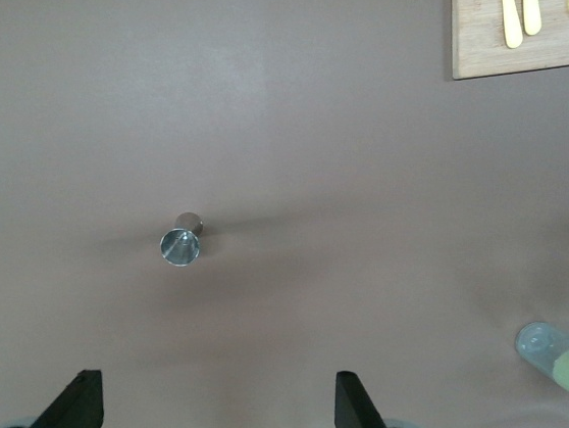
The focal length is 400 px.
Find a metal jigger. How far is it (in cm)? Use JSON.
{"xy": [179, 244], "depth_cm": 49.4}
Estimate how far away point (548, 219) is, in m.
0.633
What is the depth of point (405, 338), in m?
0.671
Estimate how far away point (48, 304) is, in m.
0.613
